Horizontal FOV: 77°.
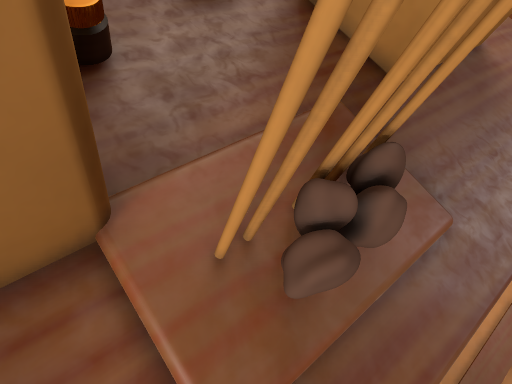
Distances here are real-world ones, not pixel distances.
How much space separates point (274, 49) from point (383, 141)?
33.2 cm

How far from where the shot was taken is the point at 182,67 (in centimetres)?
53.7

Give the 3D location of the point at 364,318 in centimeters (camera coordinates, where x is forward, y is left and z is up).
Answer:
(39.6, -13.5, -15.7)

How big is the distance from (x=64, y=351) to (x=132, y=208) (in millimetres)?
151

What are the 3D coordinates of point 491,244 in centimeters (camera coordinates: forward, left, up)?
(51.1, -37.6, -8.4)

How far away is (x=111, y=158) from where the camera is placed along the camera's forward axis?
0.420 meters

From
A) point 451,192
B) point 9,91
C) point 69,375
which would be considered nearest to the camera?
point 9,91

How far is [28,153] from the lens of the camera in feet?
0.660

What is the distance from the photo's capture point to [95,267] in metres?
0.349

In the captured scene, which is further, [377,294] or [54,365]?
[377,294]

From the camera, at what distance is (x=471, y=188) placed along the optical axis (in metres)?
0.566

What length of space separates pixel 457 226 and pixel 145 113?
1.694ft

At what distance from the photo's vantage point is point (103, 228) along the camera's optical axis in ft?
1.127

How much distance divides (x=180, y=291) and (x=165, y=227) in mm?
74

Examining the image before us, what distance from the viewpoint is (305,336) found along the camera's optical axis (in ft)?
1.111

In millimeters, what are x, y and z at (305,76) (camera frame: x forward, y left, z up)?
(142, -22, 51)

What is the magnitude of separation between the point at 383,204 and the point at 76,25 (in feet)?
1.504

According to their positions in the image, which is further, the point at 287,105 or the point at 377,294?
the point at 377,294

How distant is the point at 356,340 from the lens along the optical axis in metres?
0.380

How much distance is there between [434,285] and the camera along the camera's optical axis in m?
0.446

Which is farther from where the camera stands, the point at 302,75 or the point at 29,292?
the point at 29,292

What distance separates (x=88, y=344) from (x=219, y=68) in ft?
1.481

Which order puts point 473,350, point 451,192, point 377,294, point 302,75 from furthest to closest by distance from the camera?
point 473,350, point 451,192, point 377,294, point 302,75
